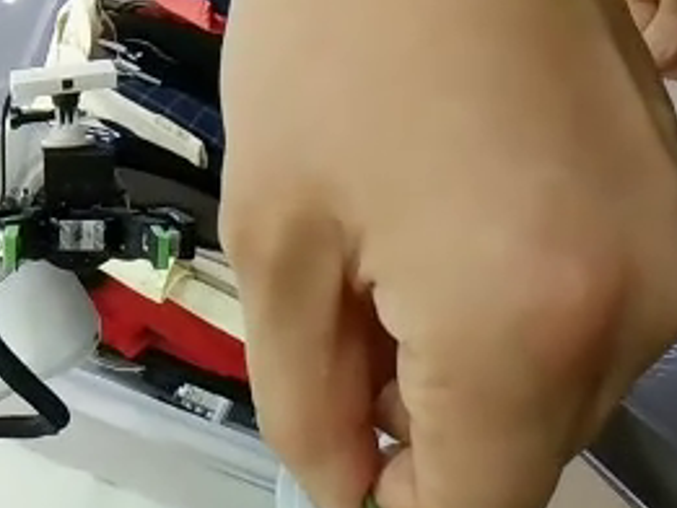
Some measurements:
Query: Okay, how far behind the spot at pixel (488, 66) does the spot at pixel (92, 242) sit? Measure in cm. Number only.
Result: 46.4
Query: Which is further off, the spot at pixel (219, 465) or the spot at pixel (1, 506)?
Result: spot at pixel (219, 465)
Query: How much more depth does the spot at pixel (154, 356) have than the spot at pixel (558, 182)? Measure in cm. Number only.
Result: 193.9
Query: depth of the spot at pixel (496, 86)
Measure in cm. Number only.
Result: 15.9
